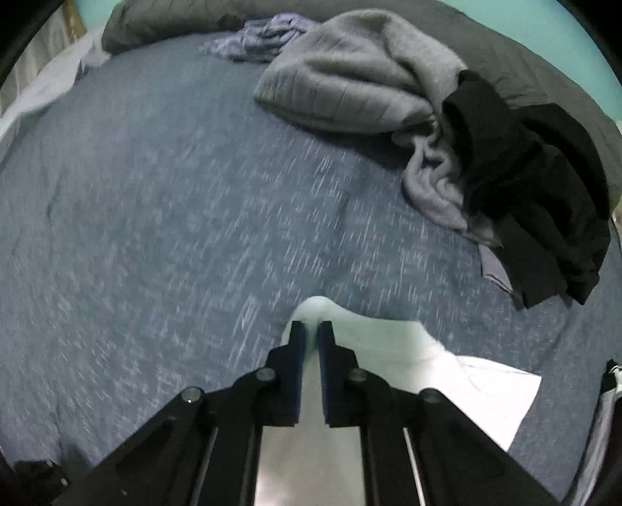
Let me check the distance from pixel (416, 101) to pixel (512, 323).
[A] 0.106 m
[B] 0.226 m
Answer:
[B]
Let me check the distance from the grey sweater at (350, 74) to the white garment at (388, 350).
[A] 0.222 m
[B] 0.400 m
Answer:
[A]
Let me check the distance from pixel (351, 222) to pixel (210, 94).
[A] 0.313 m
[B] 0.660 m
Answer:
[A]
